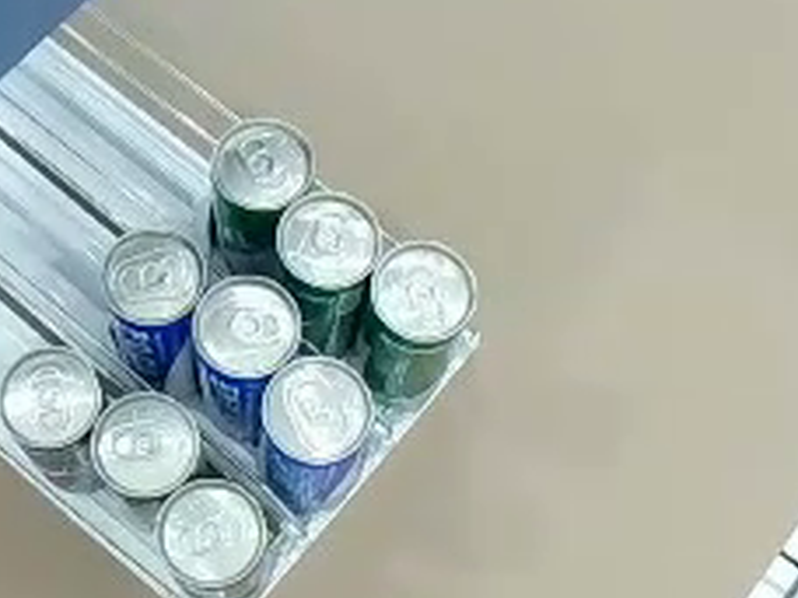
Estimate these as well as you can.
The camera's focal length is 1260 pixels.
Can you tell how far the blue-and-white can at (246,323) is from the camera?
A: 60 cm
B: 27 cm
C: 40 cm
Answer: A: 60 cm
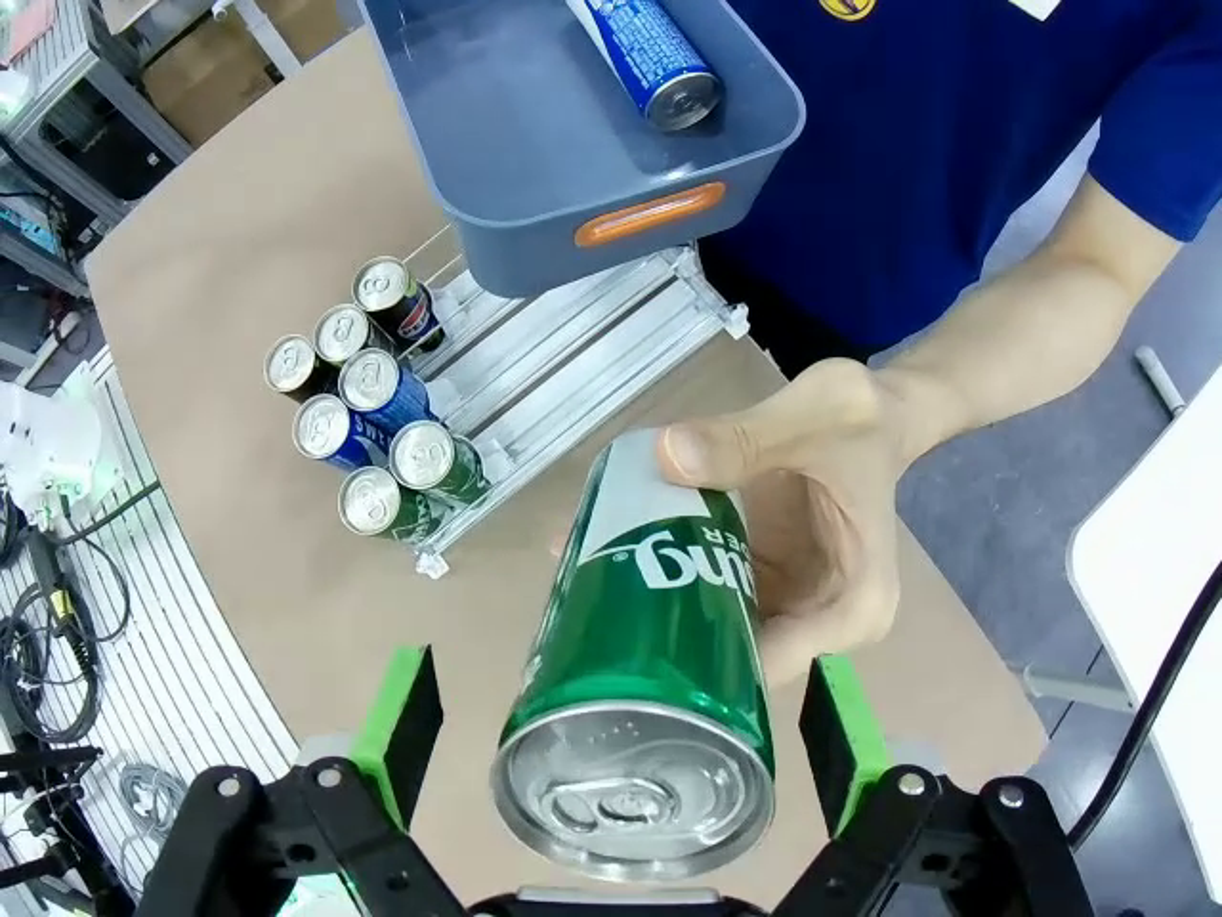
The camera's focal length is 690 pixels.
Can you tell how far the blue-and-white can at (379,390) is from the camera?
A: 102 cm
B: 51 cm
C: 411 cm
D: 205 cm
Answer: B: 51 cm
